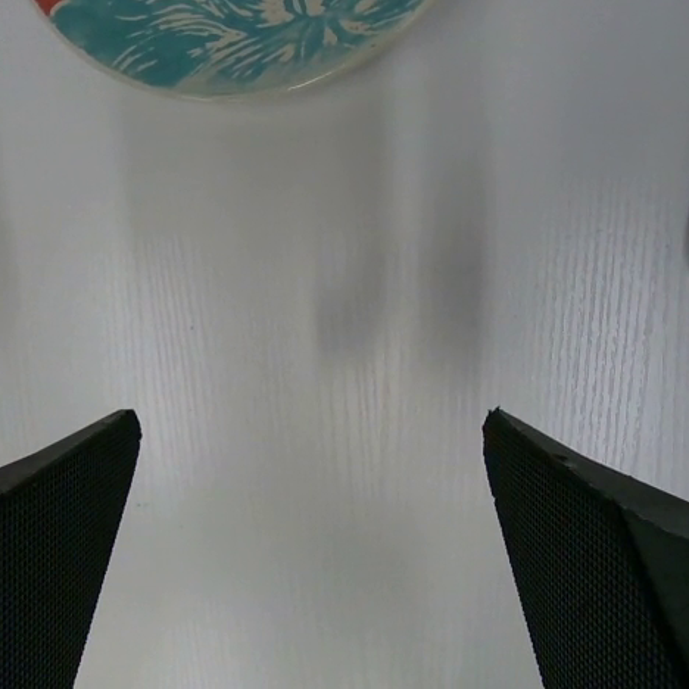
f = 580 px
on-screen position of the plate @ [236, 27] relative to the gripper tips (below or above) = above
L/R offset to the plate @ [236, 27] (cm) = left by 2.9
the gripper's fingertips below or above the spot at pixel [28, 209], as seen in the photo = below
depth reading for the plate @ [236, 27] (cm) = 22.8
